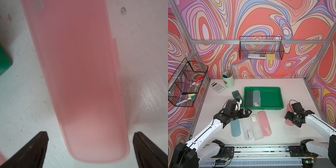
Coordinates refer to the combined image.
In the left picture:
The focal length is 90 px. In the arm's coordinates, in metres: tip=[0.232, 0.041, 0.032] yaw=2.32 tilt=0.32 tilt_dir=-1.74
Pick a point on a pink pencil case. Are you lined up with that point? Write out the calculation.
Pink pencil case: pixel (85, 80)
Spot straight below the gripper: (98, 121)
Offset right in the picture ≈ -0.015 m
Offset up in the picture ≈ 0.051 m
Picture right, in the arm's axes = (cos(yaw), sin(yaw)) = (cos(2.32), sin(2.32)) = (-0.681, 0.732)
Picture up, in the arm's axes = (-sin(yaw), cos(yaw)) = (-0.732, -0.681)
Move = offset right × picture right + offset up × picture up = -0.015 × (-0.681, 0.732) + 0.051 × (-0.732, -0.681) = (-0.027, -0.046) m
New position = tip + move = (0.232, 0.041) + (-0.027, -0.046) = (0.205, -0.005) m
Distance to move = √((-0.027)² + (-0.046)²) = 0.053 m
Lined up (within 0.02 m)? 0.053 ≥ 0.02, so no
